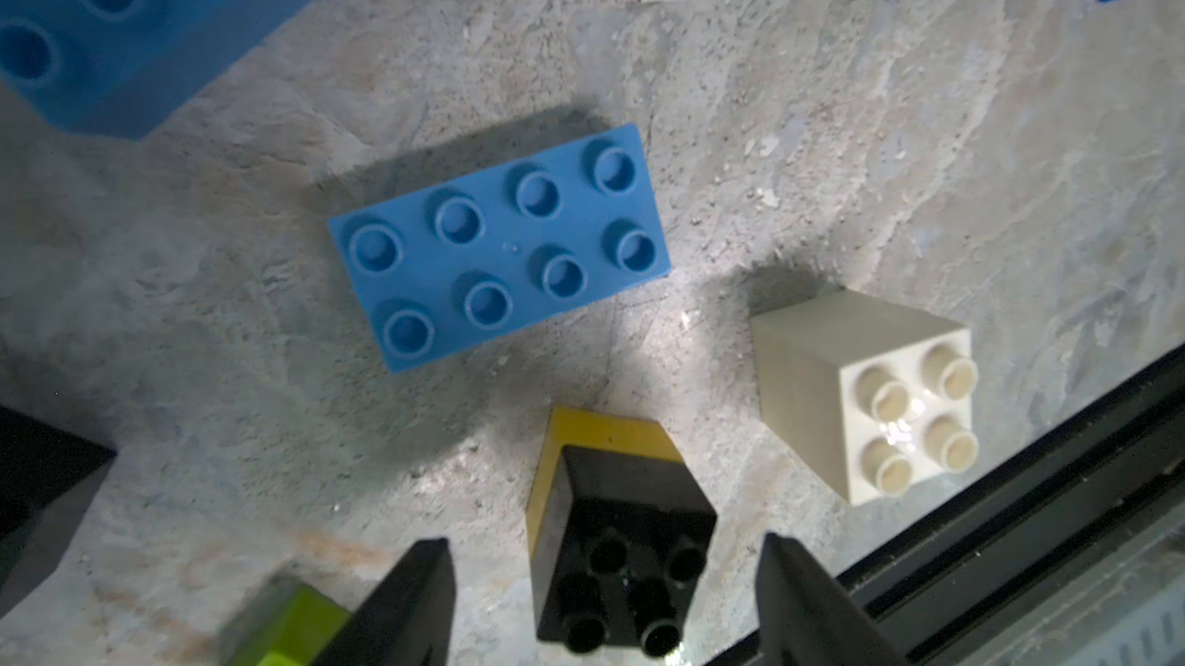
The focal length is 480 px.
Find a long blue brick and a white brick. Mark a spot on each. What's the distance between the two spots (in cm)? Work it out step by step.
Long blue brick: at (501, 247), depth ≈ 9.9 cm
White brick: at (870, 385), depth ≈ 10.0 cm
Gap across the image ≈ 8.1 cm
Depth gap = 10.0 − 9.9 = 0.1 cm
Straight-line distance = √(gap across the image² + depth gap²) = √(8.1² + 0.1²) = 8.1 cm
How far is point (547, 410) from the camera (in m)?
0.13
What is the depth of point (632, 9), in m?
0.11
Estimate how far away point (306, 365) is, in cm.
11.4
